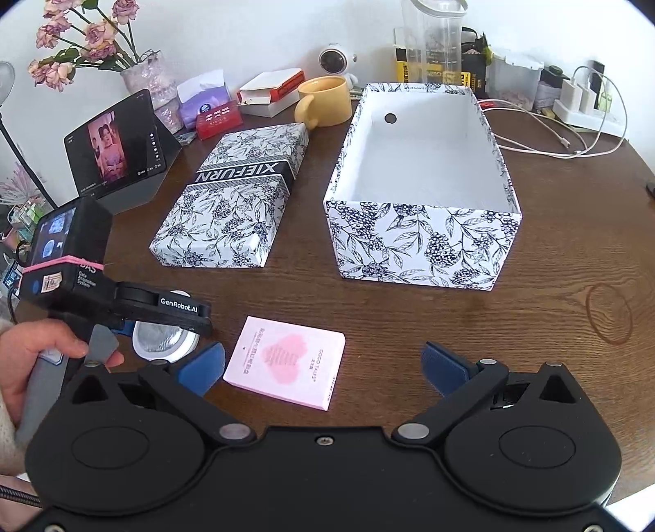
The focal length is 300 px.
How much farther into the scene does point <153, 154> lie than point <323, 295>? Use cm. 22.2
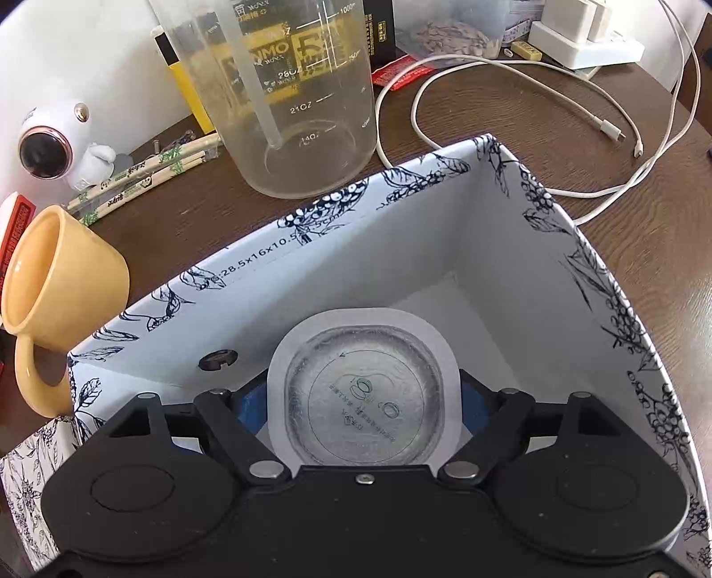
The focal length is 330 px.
How much farther into the scene does point <600, 95> lie than point <140, 293>? Use cm. 2.5
